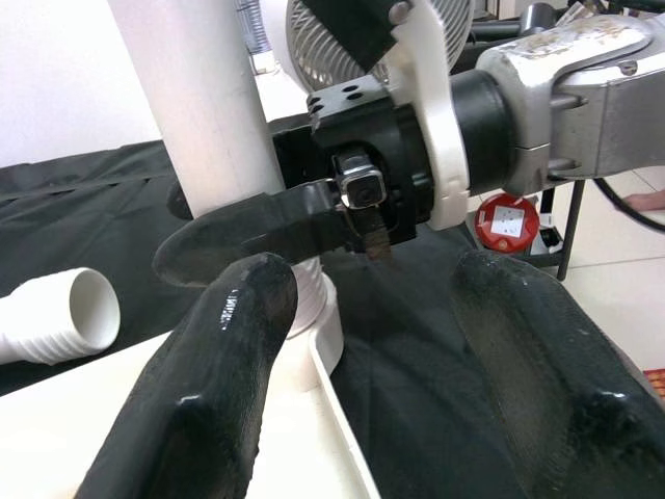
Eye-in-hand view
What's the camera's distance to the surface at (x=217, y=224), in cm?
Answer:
Maybe 13.8 cm.
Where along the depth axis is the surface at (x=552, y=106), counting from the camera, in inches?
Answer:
It's roughly 5.6 in from the lens.
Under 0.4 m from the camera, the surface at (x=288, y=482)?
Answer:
yep
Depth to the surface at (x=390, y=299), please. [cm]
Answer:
Looks like 26.5 cm.
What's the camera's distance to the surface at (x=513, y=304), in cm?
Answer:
The surface at (x=513, y=304) sits about 7.2 cm away.
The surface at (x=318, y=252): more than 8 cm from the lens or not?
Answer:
yep
